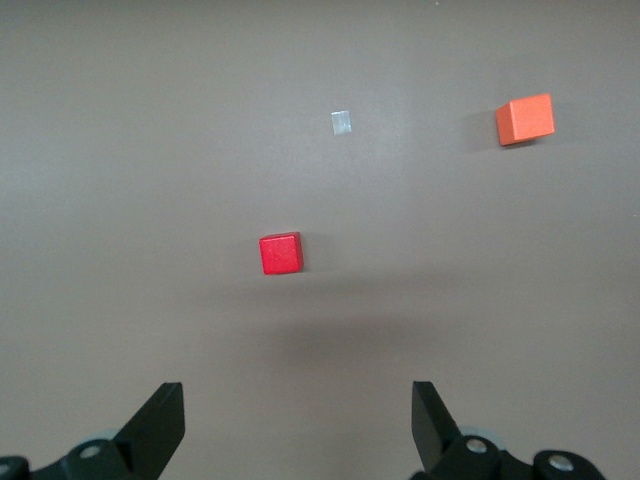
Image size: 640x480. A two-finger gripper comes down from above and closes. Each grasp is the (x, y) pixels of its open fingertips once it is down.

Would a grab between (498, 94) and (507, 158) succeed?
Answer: Yes

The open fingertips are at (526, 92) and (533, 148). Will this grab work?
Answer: Yes

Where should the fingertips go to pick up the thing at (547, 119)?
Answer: [[510, 93], [531, 151]]

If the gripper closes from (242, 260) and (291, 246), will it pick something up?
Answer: No

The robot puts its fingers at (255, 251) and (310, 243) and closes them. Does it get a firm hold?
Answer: Yes

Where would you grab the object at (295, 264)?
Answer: [[258, 255], [308, 250]]

